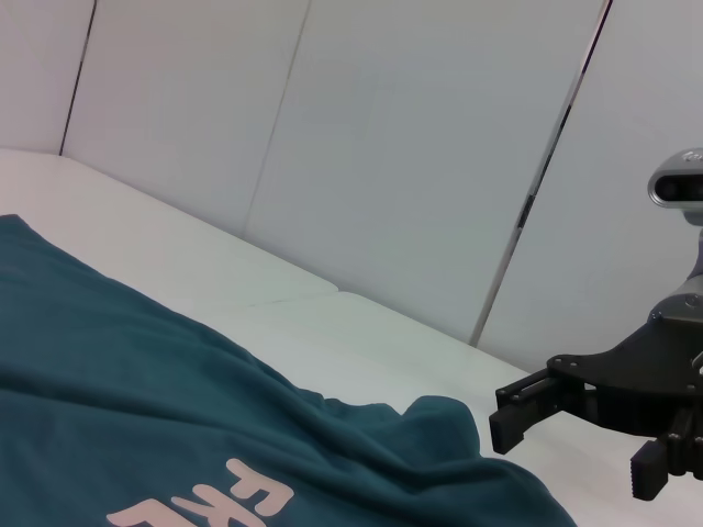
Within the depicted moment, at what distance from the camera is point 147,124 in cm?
109.5

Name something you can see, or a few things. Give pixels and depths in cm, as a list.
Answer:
- shirt [166,395]: 44.0 cm

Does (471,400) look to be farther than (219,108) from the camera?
No

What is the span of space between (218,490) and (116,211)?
0.629 metres

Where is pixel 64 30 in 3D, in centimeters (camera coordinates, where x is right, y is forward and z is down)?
(-44.7, 108.1, -38.2)

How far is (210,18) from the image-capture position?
102.5cm

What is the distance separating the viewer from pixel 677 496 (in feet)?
1.973

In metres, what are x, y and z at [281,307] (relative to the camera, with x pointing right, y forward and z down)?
(-0.071, 0.758, 0.045)

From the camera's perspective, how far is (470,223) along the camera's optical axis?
2.846 ft

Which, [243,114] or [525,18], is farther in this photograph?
[243,114]

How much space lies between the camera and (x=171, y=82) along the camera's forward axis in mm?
1068

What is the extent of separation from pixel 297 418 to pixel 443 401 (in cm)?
11.6

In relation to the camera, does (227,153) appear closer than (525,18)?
No

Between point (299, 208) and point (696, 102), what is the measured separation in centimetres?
52.1

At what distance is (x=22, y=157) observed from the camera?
1046 millimetres

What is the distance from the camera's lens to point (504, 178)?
33.27 inches

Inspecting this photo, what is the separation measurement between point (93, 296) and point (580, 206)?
55.7 centimetres

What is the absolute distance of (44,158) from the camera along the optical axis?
1.089m
